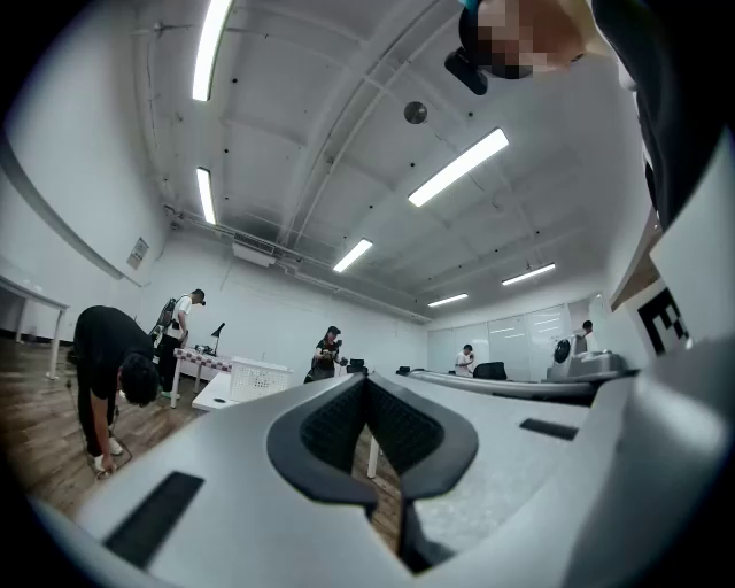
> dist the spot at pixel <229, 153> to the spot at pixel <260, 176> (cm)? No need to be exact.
About 61cm.
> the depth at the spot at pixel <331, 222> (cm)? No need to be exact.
The camera is 331cm from the spot at pixel <331, 222>.
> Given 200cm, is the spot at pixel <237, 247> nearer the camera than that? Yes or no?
No
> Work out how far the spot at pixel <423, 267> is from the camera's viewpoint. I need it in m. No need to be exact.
The depth is 4.57m.
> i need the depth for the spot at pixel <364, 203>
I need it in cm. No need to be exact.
Maybe 286cm.
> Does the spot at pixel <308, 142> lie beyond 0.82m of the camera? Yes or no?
Yes
